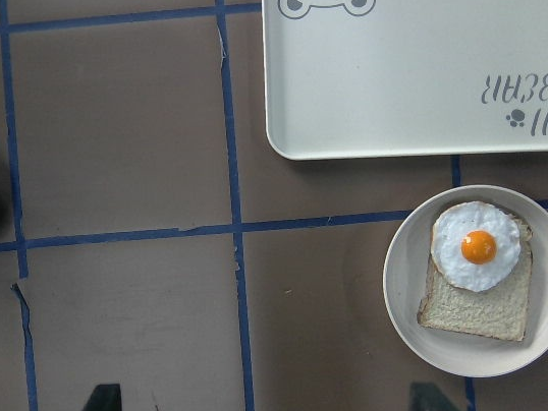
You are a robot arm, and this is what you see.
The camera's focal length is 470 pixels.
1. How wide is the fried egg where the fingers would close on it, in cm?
roughly 9.1 cm
